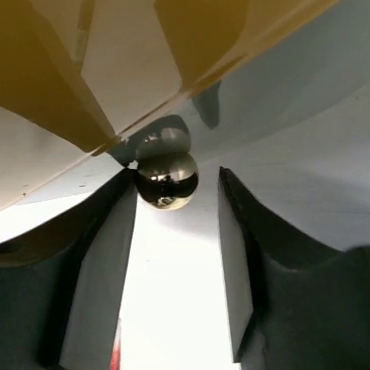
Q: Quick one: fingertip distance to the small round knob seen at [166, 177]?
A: approx. 0.018 m
